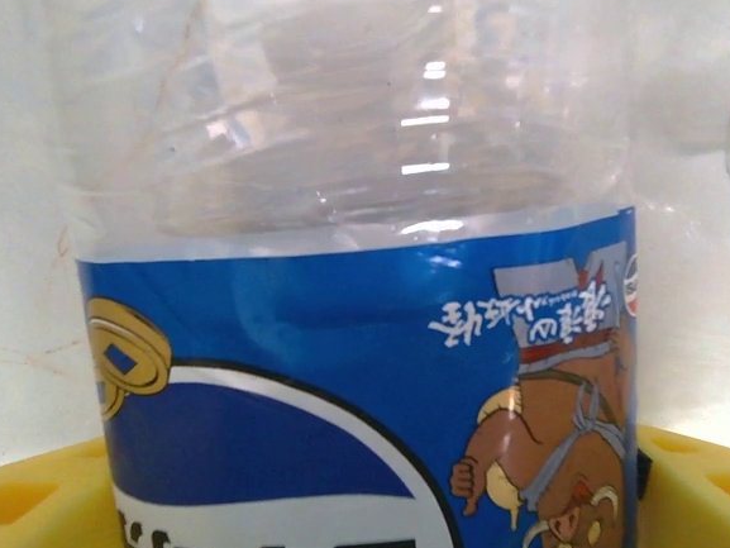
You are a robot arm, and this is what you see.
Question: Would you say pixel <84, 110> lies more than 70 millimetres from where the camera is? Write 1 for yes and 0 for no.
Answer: 1

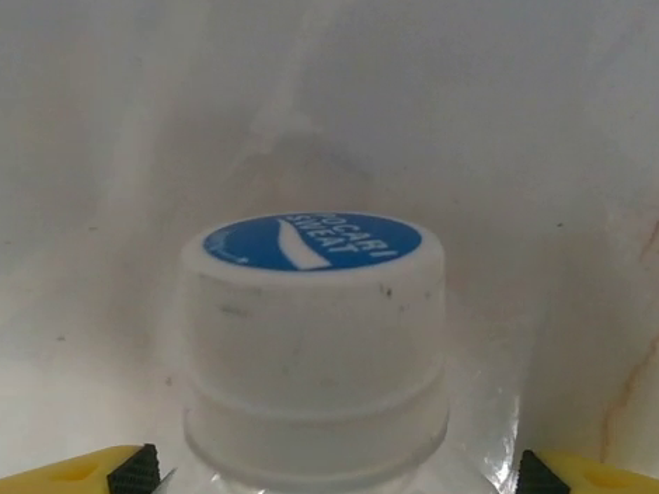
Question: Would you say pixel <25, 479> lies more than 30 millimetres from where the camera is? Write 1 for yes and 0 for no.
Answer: 1

